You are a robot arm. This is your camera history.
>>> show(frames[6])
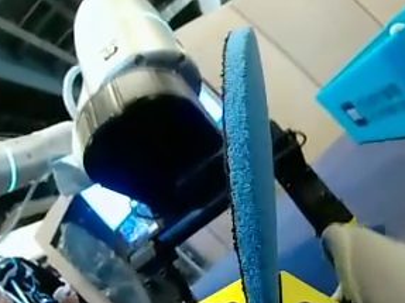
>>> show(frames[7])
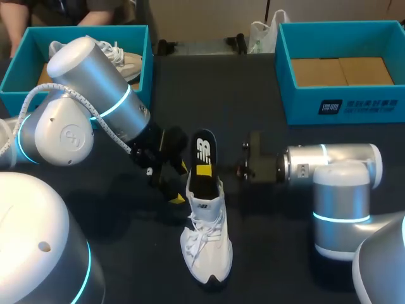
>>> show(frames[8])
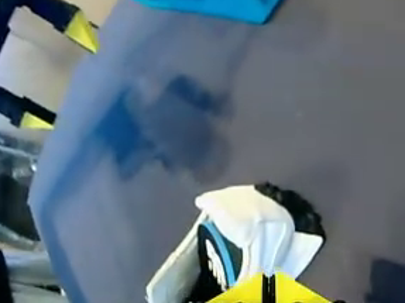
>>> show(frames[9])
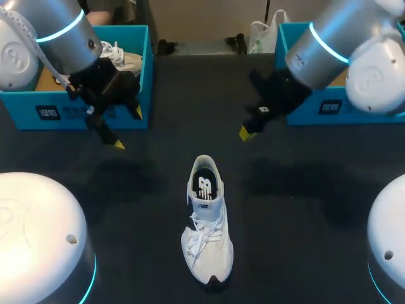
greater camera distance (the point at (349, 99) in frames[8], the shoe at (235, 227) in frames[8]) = the point at (349, 99) in frames[8]
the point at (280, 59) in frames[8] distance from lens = 0.34m
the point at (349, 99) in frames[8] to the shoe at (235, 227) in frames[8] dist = 0.18m
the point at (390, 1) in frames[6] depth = 1.86m
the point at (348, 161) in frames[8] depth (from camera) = 0.26m
